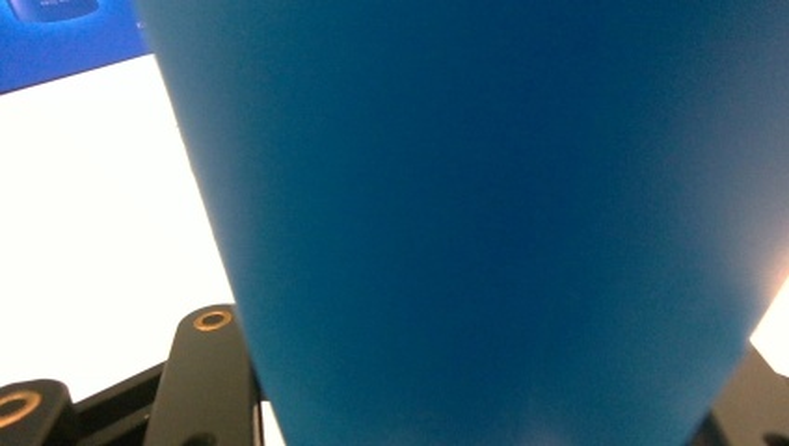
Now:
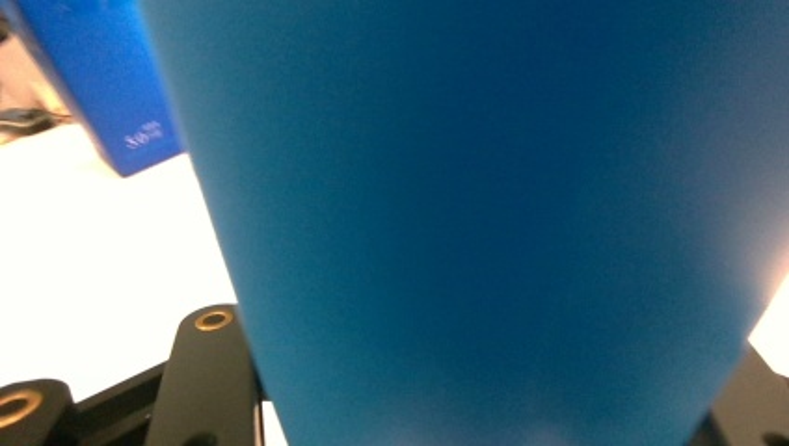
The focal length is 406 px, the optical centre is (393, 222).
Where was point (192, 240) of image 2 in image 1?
[37, 164]
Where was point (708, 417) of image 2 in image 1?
on the gripper
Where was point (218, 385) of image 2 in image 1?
on the gripper
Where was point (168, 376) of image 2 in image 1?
on the gripper
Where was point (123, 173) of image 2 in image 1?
out of view
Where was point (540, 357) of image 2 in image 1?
on the gripper
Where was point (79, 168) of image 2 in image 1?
out of view
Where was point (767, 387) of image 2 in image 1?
on the gripper
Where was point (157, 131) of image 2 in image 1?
out of view
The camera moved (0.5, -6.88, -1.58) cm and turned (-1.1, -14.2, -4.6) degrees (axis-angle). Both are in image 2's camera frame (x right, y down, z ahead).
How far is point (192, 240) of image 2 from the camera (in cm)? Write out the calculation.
In image 1: (37, 164)
Lens distortion: small
Corrected for the turn = (37, 164) rotated by (1.1, 14.2, 4.6) degrees = (190, 145)
Parallax in y = 145 − 240 = -95 px
Pixels from centre = 145 − 222 = -77 px
Depth = (focal length × move down − pixels from centre × move ahead) / parallax = (406 × (-6.88) − (-77) × (-1.58)) / (-95) = (-2793.28 − 121.66) / (-95) = -2914.94 / (-95) = 30.7 cm
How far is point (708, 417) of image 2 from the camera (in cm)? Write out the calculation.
In image 1: it moves with the camera, so can't triangulate
Estimated depth ≈ 6.3 cm
